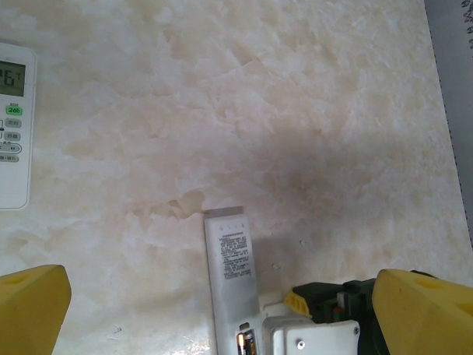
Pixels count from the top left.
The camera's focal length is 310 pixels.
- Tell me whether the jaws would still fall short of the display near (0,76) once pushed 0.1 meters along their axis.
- yes
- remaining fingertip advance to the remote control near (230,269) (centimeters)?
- 16.0 centimeters
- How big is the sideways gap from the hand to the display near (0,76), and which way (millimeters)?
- left: 171 millimeters
